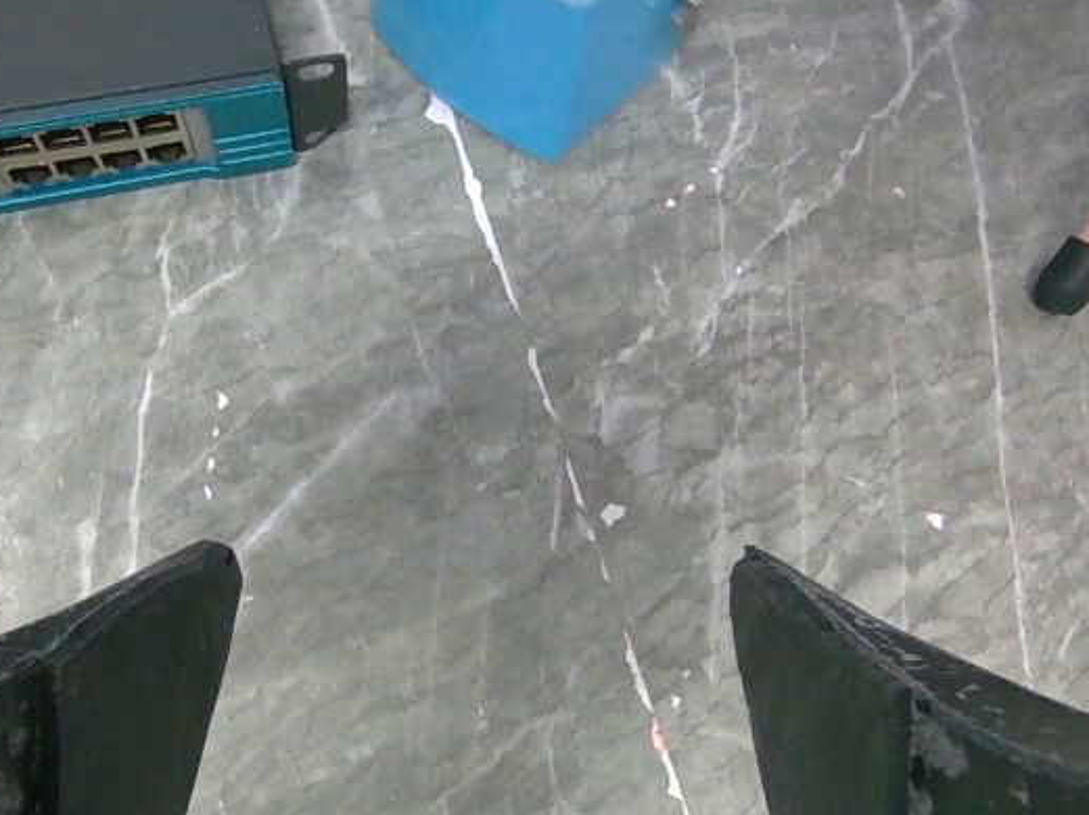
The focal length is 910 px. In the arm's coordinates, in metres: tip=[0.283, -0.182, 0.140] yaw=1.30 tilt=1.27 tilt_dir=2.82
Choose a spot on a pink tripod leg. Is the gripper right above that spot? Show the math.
Pink tripod leg: pixel (1071, 276)
Going straight down, the gripper lands at: (430, 673)
Offset right in the image ≈ 0.221 m
Offset up in the image ≈ 0.141 m
Image right, in the arm's axes = (cos(yaw), sin(yaw)) = (cos(1.30), sin(1.30)) = (0.267, 0.964)
Image up, in the arm's axes = (-sin(yaw), cos(yaw)) = (-0.964, 0.267)
Move = offset right × image right + offset up × image up = 0.221 × (0.267, 0.964) + 0.141 × (-0.964, 0.267) = (-0.077, 0.251) m
Goal = tip + move = (0.283, -0.182) + (-0.077, 0.251) = (0.206, 0.069) m
Distance to move = √((-0.077)² + 0.251²) = 0.263 m
Lined up (within 0.02 m)? 0.263 ≥ 0.02, so no
